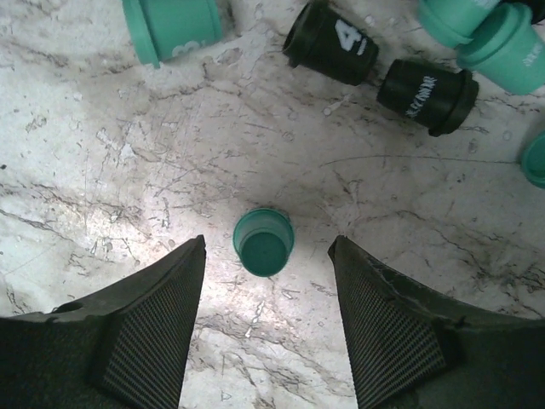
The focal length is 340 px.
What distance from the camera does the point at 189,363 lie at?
0.22m

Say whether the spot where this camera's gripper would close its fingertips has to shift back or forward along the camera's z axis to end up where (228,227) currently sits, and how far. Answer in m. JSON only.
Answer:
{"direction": "forward", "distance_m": 0.058}

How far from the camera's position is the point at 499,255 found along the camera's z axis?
0.709ft

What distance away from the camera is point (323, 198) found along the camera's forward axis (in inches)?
8.09

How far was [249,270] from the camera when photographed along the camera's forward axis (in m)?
0.17

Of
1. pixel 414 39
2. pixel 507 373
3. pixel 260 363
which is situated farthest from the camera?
pixel 260 363

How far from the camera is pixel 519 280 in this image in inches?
8.66

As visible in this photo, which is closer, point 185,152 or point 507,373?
point 507,373

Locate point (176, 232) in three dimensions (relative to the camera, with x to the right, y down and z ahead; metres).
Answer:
(-0.060, 0.016, 0.206)

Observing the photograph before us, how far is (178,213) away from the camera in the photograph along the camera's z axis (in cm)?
20.4

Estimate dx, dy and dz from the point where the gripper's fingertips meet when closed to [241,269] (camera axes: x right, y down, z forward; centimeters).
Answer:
(-1.5, 2.2, 6.3)

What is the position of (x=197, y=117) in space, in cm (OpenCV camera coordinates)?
(-4.5, -5.2, 19.5)

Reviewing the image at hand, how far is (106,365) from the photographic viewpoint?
0.205 feet

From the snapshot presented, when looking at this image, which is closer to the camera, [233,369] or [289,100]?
[289,100]

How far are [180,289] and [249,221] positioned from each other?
0.265 ft

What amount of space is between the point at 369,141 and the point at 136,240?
15.4cm

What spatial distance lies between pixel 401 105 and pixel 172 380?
0.538 ft

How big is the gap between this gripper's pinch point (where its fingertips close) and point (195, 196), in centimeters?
7.2

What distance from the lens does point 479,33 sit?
0.559 feet

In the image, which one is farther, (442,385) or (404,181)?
(404,181)

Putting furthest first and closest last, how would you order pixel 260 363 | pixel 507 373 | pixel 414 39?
pixel 260 363, pixel 414 39, pixel 507 373

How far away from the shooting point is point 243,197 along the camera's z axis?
0.668ft

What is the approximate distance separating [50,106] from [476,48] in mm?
234

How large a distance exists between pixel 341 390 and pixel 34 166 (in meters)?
0.24

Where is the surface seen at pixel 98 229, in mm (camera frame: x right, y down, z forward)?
(-108, 14, 204)

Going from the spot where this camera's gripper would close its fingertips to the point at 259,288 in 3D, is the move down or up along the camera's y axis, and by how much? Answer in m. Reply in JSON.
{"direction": "down", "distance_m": 0.035}

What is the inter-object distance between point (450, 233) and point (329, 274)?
8.2 centimetres
